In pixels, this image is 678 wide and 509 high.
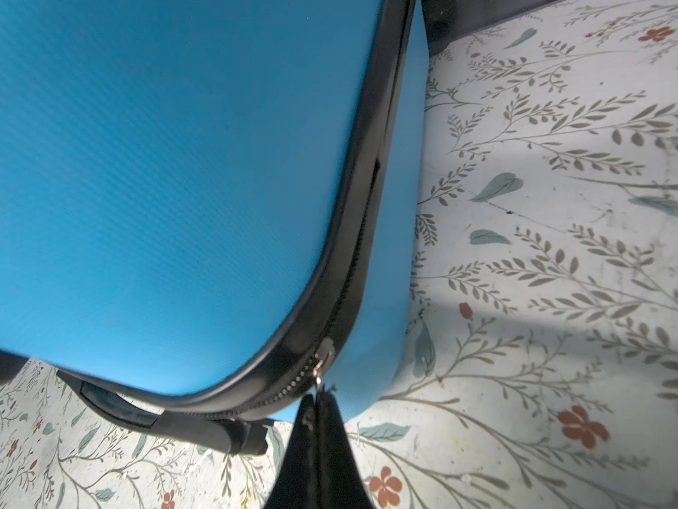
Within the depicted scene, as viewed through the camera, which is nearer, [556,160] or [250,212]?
[250,212]

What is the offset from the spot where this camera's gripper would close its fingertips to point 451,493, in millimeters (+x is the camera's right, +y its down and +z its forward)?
(58, 52, 40)

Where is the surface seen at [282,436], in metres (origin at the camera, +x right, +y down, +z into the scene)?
(-0.038, 0.110, 0.184)

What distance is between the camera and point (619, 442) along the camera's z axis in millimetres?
121

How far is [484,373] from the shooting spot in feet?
0.499

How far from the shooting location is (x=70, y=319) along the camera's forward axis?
5.3 cm

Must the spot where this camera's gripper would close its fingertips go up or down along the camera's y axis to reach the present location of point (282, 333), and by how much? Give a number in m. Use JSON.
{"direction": "up", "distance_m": 0.027}

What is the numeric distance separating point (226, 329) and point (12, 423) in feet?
1.816

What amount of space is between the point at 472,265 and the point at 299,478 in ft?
0.515

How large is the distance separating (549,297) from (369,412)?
0.113 metres

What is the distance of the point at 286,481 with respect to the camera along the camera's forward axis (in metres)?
0.061

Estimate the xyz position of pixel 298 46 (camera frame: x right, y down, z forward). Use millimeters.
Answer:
(-11, -50, 72)

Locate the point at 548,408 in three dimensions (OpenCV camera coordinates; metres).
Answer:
(0.093, 0.064, 0.135)

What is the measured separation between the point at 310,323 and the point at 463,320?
0.378ft

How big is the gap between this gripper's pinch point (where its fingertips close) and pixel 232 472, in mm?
142

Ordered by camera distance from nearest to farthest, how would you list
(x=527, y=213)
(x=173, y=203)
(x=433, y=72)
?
1. (x=173, y=203)
2. (x=527, y=213)
3. (x=433, y=72)

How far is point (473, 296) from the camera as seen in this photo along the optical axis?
17.4 cm

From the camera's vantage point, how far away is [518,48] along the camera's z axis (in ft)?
0.869

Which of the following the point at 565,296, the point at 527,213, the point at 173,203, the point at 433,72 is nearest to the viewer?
the point at 173,203

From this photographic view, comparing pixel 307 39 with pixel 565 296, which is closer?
pixel 307 39

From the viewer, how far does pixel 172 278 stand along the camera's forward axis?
59 millimetres

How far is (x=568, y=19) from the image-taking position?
25.2 cm

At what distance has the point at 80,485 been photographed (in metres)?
0.247

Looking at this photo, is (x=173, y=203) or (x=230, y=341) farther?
(x=230, y=341)

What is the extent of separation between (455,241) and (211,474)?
0.223 meters

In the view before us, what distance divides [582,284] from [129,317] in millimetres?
192

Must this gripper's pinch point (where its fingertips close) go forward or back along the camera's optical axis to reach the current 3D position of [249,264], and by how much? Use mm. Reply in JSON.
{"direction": "back", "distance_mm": 24}
